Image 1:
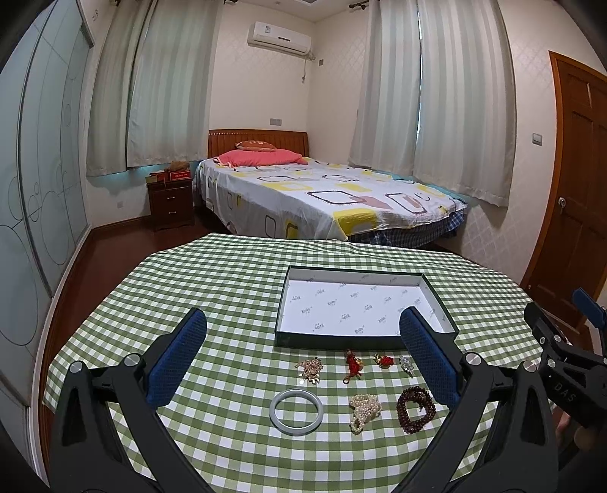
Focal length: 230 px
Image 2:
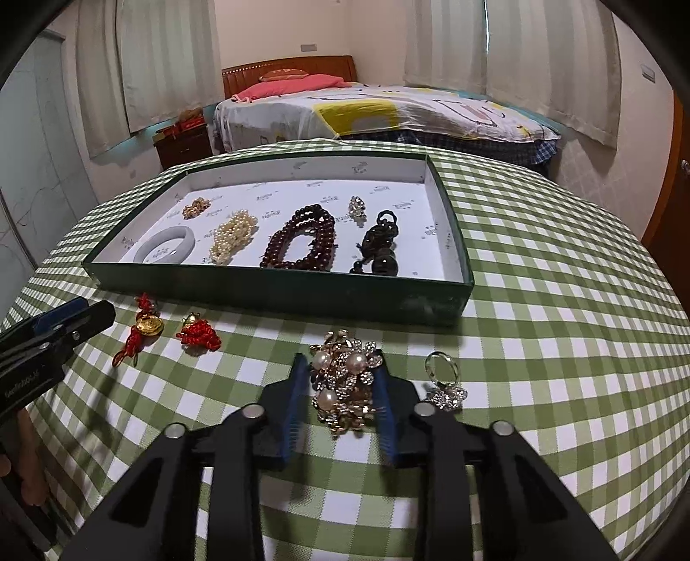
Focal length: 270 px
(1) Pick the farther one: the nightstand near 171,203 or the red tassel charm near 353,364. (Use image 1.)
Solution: The nightstand
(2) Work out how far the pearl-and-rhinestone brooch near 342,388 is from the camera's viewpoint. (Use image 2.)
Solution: 10.9 cm
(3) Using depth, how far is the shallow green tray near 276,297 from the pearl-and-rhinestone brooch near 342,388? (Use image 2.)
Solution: 6.3 cm
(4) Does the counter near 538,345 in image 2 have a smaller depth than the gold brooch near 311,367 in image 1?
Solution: Yes
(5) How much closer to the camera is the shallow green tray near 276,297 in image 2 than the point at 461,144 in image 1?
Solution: 121.9 cm
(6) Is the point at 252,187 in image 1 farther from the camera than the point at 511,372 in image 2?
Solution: Yes
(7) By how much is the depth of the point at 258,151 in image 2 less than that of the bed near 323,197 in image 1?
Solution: 56.4 cm
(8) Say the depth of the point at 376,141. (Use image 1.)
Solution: 200.9 cm
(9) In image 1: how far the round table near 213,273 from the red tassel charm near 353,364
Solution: 38.4 cm
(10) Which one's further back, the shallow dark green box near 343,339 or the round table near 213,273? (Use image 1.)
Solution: The round table
